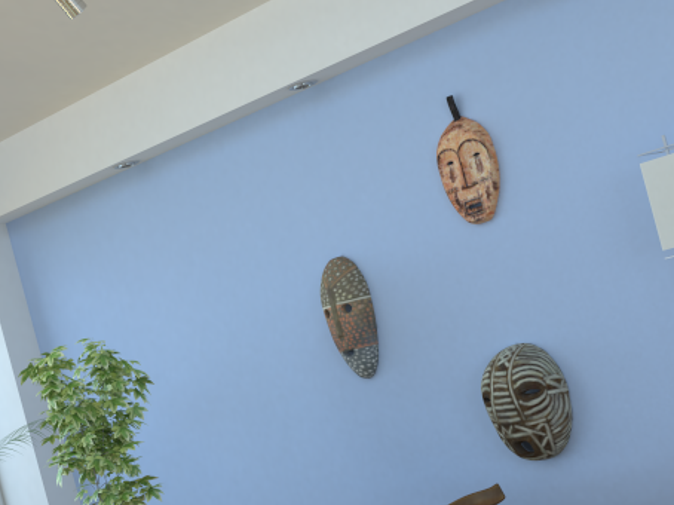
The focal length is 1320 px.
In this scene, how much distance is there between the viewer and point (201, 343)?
248 inches

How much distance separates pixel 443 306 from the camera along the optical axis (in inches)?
211

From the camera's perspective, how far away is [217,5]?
551 centimetres

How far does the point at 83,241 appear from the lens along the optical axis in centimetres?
678

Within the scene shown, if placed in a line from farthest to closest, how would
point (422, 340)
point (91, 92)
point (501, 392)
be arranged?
point (91, 92), point (422, 340), point (501, 392)

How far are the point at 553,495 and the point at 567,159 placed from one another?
1.31 m

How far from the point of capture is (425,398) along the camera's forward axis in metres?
5.47

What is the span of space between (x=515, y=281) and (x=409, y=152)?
701 mm

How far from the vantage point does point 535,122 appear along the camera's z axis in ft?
16.3

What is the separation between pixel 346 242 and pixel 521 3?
4.24 feet

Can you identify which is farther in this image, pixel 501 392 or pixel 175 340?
pixel 175 340

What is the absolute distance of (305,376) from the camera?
19.4ft

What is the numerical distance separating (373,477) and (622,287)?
1.52 m

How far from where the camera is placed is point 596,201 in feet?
15.9

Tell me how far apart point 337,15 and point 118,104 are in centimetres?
139

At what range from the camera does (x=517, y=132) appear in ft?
16.5

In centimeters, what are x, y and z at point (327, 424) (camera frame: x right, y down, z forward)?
(-4, 77, 584)

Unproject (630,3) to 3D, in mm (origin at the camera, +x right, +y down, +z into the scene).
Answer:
(1022, -863, 4660)

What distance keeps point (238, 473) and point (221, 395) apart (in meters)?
0.38

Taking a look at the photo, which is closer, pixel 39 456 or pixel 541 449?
pixel 541 449

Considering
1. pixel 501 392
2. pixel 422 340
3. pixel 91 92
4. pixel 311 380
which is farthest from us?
pixel 91 92

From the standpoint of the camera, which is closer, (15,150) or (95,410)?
(95,410)

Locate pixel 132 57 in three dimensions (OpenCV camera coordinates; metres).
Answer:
(-0.91, -0.87, 5.93)
